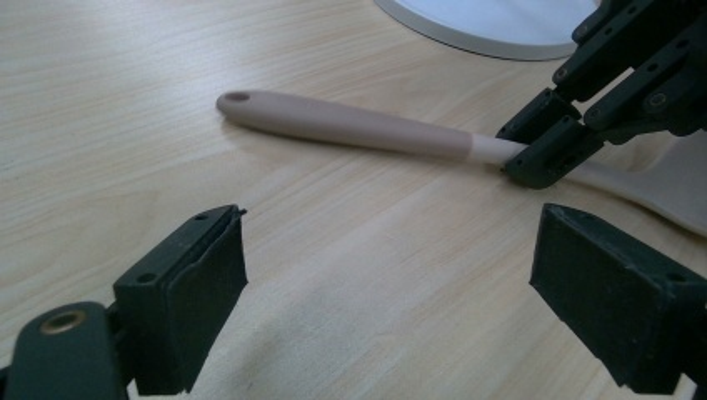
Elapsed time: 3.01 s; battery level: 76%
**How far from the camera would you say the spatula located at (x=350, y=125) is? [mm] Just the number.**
185

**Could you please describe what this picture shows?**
A beige kitchen utensil lies on a light wood-grain surface, held by a black gripper at the right, with two dark gripper jaws in the foreground and part of a white rounded object at the top.

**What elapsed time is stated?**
3.01 s

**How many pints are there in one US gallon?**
There are eight pints in one US gallon.

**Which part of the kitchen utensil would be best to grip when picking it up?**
The thick end of its handle

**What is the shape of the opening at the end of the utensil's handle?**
A rounded oval

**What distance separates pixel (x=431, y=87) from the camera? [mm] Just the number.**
235

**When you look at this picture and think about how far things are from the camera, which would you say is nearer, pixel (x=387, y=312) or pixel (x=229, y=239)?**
pixel (x=229, y=239)

